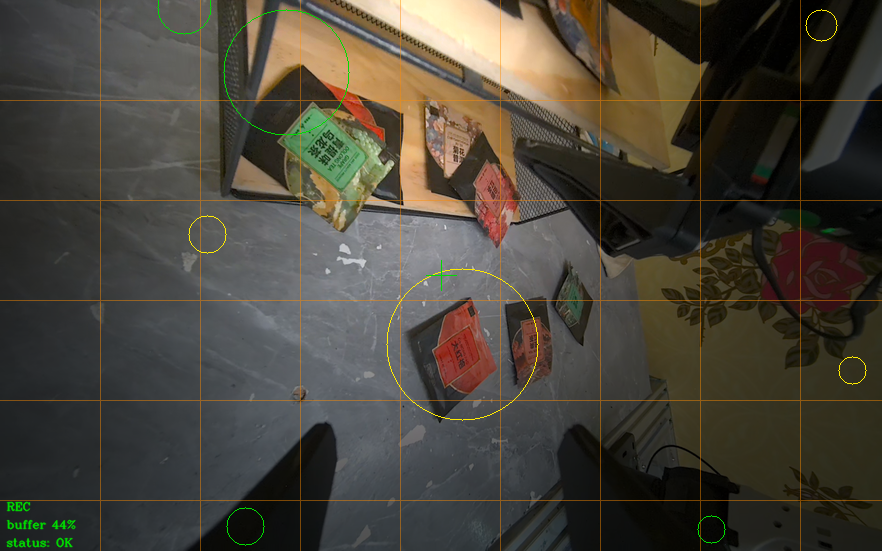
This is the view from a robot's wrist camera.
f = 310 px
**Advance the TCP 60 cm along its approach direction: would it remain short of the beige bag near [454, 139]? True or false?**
false

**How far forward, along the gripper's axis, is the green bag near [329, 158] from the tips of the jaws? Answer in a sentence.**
The along-axis distance from the fingertips to the green bag near [329, 158] works out to 16.3 cm.

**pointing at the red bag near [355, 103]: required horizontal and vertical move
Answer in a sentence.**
The end effector points straight at the red bag near [355, 103] after shifting 6.9 cm to the left and 8.7 cm up.

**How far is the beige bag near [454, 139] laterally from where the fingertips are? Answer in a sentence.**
The left/right gap between the gripper fingers and the beige bag near [454, 139] measures 1.2 cm to the right.

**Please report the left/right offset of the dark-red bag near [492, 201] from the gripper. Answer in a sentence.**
Compared with the fingertips, the dark-red bag near [492, 201] sits off to the side by 5.4 cm to the right.

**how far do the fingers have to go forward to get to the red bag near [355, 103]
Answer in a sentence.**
Counting only the direction the gripper points, the red bag near [355, 103] is ahead of the jaw tips by 21.0 cm.

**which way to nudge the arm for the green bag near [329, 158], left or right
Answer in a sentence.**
The green bag near [329, 158] lies to the gripper's left.

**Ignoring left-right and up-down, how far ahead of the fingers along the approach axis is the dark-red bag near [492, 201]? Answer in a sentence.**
Projected onto the approach axis, the distance from the fingertips to the dark-red bag near [492, 201] comes to 26.4 cm.

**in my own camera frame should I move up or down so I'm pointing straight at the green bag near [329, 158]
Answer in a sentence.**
To face the green bag near [329, 158] head-on, the arm should shift in its camera frame up.

